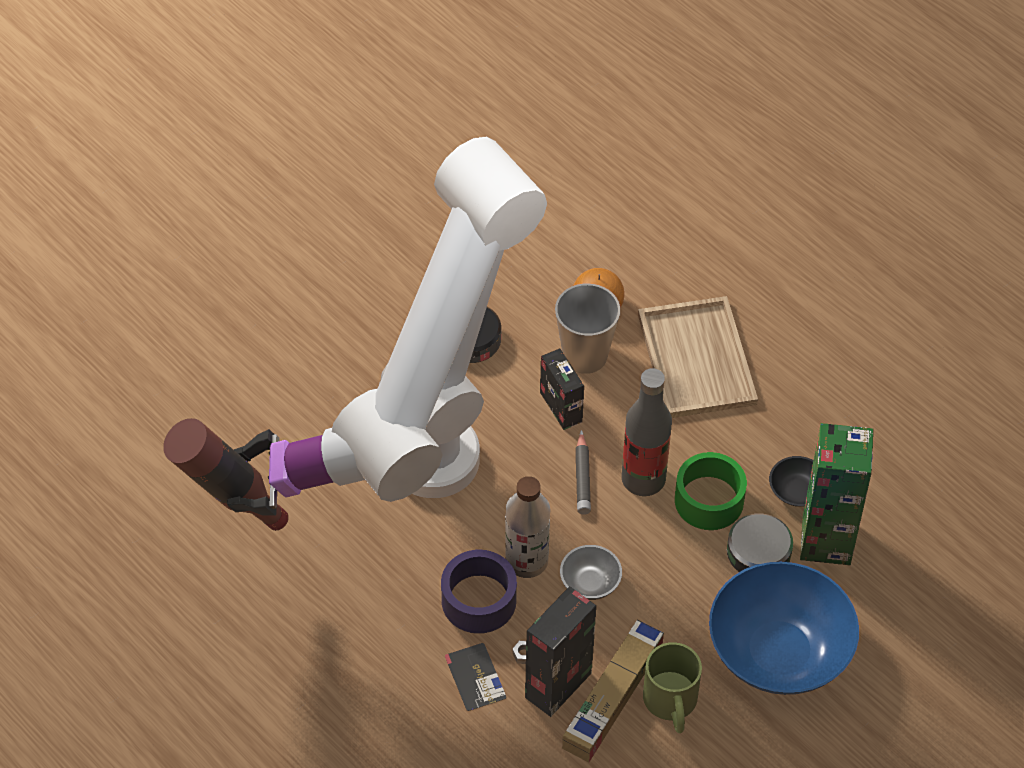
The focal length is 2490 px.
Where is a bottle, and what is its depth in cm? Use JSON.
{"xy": [647, 438], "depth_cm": 321.6}
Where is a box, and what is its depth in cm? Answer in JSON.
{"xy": [561, 389], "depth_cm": 332.6}
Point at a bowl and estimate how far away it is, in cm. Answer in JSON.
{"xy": [791, 479], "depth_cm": 334.1}
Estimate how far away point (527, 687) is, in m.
3.124
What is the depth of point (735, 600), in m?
3.201
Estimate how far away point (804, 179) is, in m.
3.650
